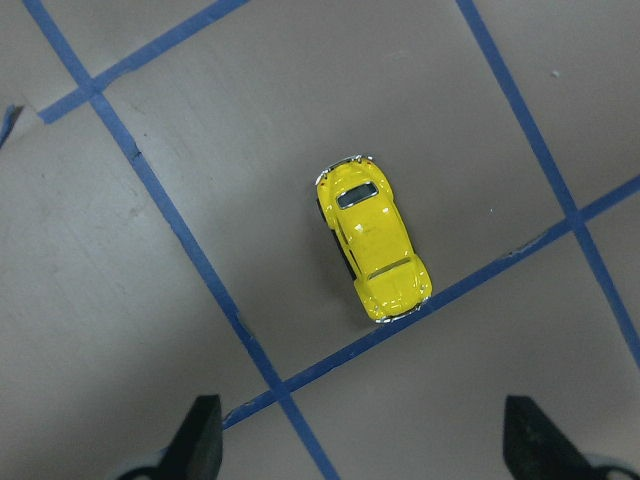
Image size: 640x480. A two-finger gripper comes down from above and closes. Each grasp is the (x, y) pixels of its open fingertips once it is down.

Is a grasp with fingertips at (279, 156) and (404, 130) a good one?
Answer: No

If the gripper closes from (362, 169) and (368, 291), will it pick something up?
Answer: No

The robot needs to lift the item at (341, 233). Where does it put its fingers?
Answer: [[327, 262], [416, 221]]

